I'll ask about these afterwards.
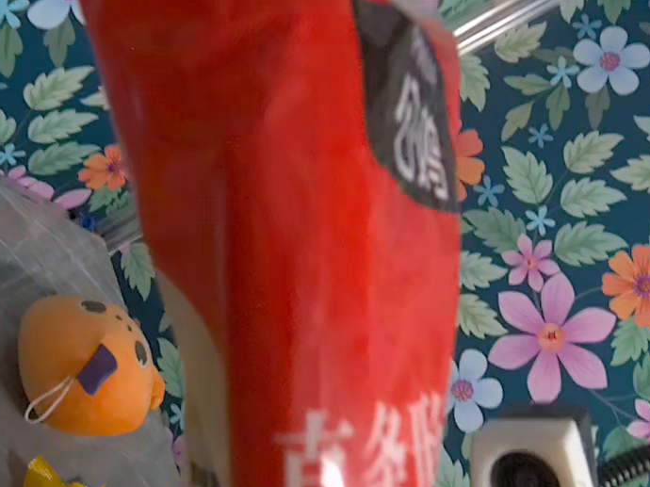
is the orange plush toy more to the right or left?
Left
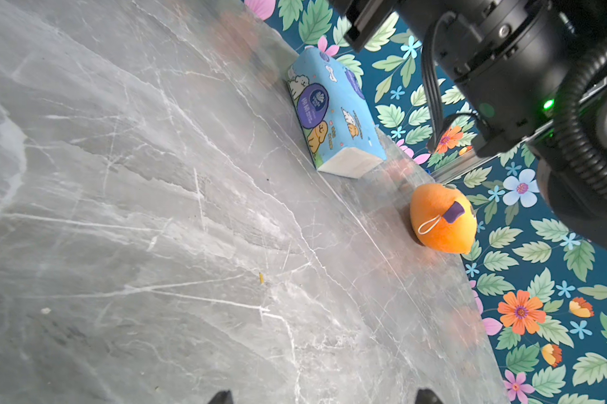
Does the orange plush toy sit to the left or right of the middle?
Right
